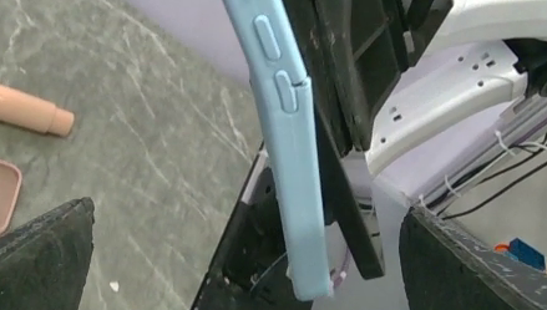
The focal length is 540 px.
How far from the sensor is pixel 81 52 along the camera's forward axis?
2.148 ft

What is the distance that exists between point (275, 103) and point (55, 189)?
426 mm

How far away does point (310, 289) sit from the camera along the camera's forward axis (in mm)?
174

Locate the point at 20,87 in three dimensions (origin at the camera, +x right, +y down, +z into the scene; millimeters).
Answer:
(-265, -71, 558)

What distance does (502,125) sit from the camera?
811mm

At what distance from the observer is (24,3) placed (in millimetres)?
647

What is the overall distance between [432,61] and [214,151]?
28.5 cm

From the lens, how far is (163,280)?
1.682 ft

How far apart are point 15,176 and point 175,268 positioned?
0.172m

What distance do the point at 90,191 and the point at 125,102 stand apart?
15.0 centimetres

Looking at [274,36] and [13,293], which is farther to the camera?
[274,36]

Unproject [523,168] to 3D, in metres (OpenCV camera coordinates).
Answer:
(0.380, 0.021, 0.817)

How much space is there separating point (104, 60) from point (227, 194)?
23.1 cm

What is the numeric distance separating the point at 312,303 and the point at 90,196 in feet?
0.886

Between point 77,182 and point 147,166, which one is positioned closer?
point 77,182

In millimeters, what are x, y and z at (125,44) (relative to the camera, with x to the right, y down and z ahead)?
(-200, -149, 720)

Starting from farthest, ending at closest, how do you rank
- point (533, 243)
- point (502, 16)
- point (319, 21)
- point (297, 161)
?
1. point (533, 243)
2. point (502, 16)
3. point (319, 21)
4. point (297, 161)

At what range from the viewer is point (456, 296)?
104mm

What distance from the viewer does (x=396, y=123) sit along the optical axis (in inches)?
21.18

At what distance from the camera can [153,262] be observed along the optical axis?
1.706ft

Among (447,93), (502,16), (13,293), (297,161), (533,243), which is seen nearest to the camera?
(13,293)

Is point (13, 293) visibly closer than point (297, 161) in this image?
Yes

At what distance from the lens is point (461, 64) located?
0.529m
